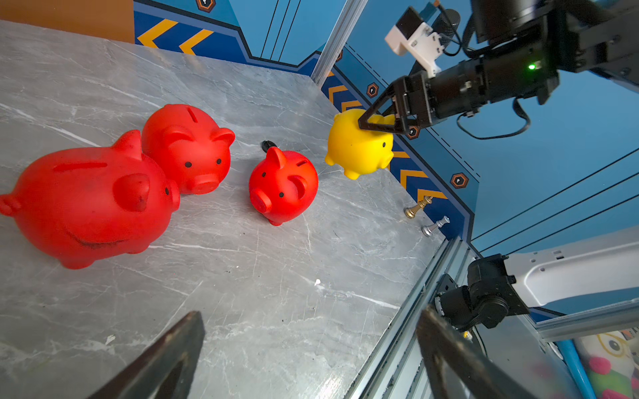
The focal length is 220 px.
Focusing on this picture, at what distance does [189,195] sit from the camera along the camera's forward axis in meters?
0.335

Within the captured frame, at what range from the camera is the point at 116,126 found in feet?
1.116

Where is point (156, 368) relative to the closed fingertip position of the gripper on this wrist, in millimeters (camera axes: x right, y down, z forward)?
(-45, -3, -30)

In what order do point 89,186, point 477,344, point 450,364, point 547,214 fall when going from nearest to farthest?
1. point 450,364
2. point 89,186
3. point 477,344
4. point 547,214

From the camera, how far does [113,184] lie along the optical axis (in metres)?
0.194

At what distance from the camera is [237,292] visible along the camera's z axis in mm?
291

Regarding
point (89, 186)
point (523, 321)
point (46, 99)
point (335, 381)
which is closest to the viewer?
point (89, 186)

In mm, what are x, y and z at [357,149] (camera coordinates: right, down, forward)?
(73, -71, 364)

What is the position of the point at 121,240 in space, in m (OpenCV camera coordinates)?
(-0.176, 0.038, 0.207)

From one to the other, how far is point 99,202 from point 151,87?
330 mm

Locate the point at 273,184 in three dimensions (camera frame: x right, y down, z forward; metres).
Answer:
(-0.055, -0.016, 0.317)

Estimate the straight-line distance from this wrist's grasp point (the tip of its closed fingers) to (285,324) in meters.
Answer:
0.234

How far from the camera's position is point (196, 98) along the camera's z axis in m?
0.466

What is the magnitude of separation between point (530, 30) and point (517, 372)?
598mm

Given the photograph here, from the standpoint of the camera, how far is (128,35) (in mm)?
469

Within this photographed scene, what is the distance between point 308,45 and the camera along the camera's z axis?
30.59 inches

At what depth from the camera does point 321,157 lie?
0.570 metres

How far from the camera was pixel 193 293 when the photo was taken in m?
0.267

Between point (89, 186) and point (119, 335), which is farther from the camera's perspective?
point (119, 335)

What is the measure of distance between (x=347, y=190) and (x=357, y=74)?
0.481 metres

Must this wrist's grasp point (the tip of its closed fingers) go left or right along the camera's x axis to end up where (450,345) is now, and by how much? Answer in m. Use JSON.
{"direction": "right", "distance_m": 0.047}

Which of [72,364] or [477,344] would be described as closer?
[72,364]

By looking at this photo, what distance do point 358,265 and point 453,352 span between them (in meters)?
0.357

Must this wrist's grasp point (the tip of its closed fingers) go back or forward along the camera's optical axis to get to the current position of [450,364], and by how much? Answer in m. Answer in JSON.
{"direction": "back", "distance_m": 0.017}

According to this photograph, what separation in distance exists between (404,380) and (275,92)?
2.193ft

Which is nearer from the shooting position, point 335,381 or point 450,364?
point 450,364

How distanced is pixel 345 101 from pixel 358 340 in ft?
2.455
